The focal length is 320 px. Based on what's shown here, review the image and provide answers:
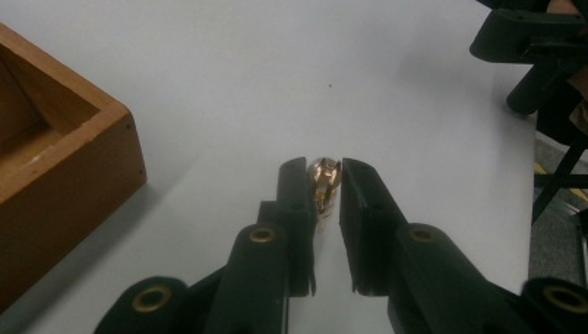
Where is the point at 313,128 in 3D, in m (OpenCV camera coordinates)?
(0.012, -0.024, 0.198)

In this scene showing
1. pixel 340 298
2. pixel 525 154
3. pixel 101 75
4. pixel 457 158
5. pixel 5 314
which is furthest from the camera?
pixel 525 154

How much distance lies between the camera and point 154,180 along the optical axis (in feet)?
0.502

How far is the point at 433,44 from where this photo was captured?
11.33 inches

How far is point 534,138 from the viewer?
252mm

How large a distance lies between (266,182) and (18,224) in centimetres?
10.2

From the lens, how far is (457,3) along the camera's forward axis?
0.345 metres

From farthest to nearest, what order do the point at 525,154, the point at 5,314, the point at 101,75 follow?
the point at 525,154
the point at 101,75
the point at 5,314

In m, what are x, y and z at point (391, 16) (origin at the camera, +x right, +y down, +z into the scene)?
(0.091, -0.140, 0.295)

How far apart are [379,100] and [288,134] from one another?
0.080m

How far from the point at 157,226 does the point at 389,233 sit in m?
0.110

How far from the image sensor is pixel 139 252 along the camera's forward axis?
13.4 cm

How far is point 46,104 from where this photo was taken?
0.430 feet

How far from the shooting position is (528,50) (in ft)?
0.484

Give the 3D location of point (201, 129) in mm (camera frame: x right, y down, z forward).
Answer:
(-51, -21, 176)

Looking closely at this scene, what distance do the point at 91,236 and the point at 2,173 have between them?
0.048 metres

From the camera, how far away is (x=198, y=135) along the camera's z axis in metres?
0.173

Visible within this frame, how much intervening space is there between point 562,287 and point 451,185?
15.6 centimetres

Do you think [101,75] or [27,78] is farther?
[101,75]

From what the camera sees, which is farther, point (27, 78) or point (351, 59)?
point (351, 59)

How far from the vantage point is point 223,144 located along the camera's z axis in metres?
0.175

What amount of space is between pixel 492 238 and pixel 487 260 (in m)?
0.016

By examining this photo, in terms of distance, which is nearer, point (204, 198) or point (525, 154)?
point (204, 198)
